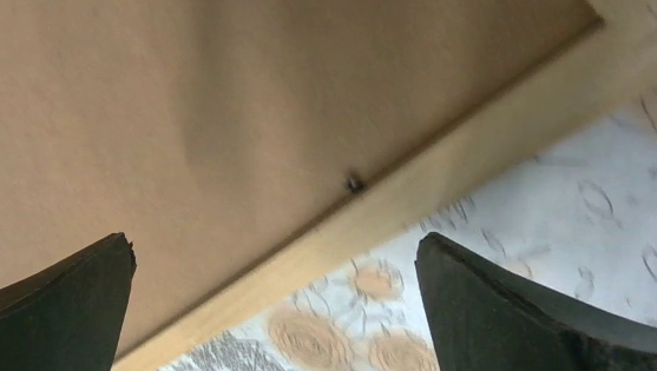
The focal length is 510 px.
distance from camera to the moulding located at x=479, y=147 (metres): 0.14
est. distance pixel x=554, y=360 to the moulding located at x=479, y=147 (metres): 0.07
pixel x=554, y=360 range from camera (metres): 0.08
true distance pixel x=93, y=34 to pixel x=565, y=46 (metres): 0.15
